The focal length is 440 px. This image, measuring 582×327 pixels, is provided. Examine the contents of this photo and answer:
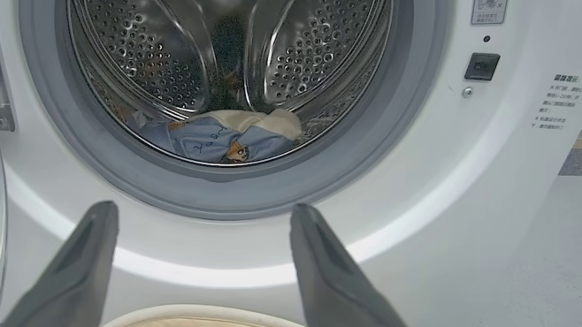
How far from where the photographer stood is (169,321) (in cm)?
45.0

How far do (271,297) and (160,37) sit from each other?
420 mm

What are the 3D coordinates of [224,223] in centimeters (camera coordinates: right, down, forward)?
(-6.6, 6.1, 43.6)

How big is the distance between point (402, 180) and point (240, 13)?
1.216 ft

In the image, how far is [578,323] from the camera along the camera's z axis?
801mm

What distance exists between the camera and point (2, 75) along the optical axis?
31.1 centimetres

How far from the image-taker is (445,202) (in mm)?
419

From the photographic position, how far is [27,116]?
339mm

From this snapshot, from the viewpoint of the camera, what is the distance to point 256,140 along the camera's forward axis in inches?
19.90

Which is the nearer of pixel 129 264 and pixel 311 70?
pixel 129 264

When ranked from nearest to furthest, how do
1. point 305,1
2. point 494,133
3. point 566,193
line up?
point 494,133, point 305,1, point 566,193

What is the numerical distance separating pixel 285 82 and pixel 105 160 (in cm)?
38.1

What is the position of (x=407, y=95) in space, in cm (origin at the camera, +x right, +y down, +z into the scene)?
(9.3, -5.4, 37.1)

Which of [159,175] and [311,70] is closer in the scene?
[159,175]

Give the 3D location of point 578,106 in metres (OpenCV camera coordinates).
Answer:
(0.225, -0.045, 0.376)

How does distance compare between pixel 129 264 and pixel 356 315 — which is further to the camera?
pixel 129 264

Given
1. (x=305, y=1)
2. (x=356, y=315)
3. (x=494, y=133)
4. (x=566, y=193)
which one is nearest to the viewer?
(x=356, y=315)

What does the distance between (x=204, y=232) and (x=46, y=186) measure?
0.528ft

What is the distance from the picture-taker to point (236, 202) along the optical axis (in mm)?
428

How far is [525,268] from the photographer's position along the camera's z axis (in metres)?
0.902

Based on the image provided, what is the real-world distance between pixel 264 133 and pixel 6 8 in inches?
11.40

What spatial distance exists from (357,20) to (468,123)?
32.2cm

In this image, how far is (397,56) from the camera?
0.365 m
